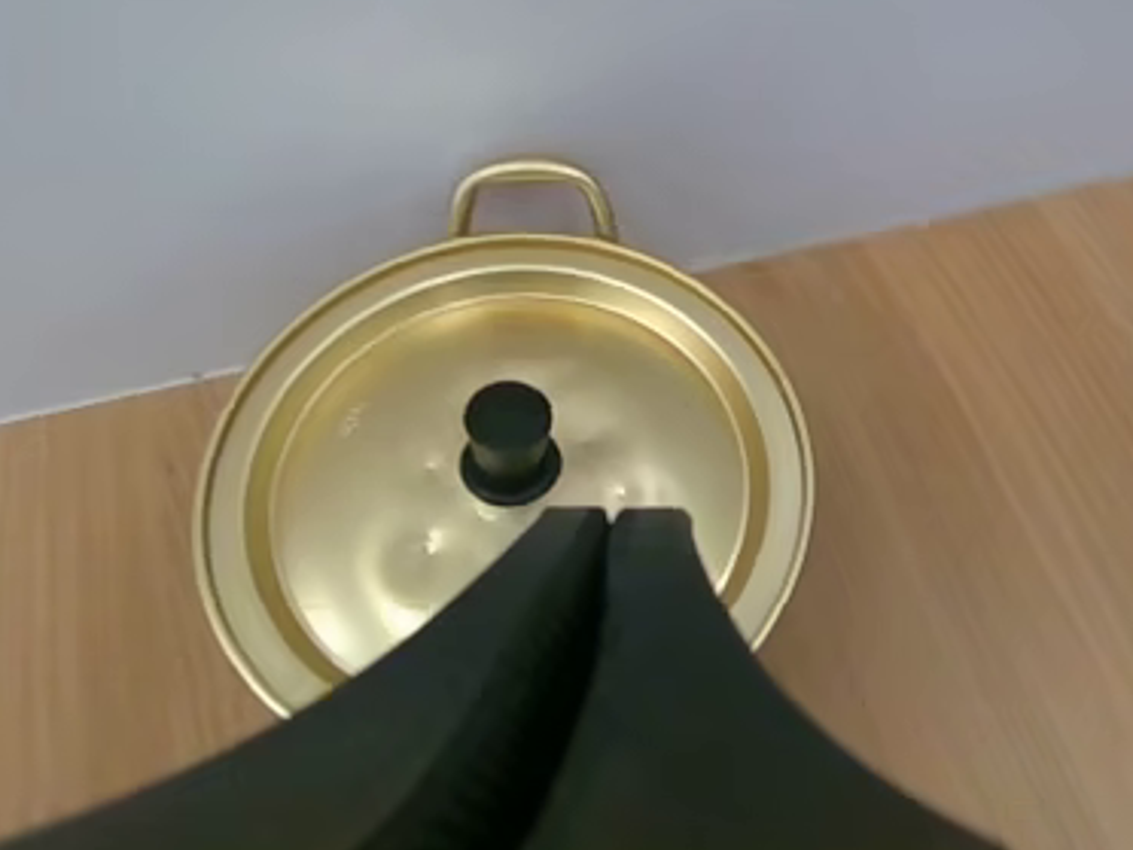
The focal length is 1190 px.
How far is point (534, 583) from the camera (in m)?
0.10
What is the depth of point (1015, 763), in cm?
36.7
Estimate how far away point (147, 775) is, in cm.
34.5
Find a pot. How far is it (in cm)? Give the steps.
Location: (507, 482)
Endpoints: (205, 464), (787, 379)
Apparent size = √((787 - 205)² + (464 - 379)²) = 588 px
True size ≈ 16.8 cm
Depth = focal length × true size / apparent size = 1190 × 16.8 / 588 = 34.0 cm
